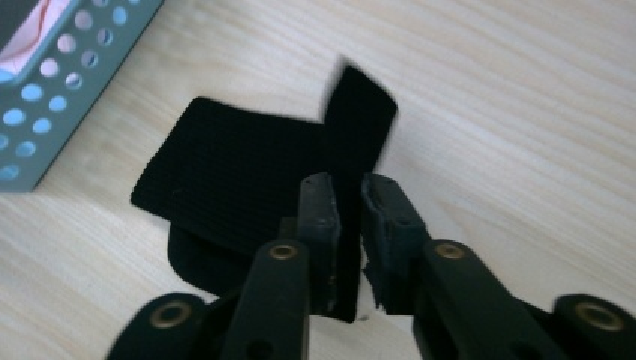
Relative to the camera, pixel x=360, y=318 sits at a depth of 173 millimetres.
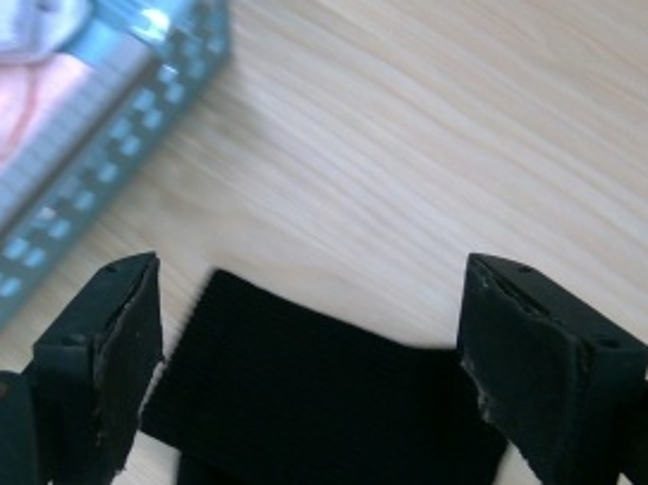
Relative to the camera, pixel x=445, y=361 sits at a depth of 219 millimetres.
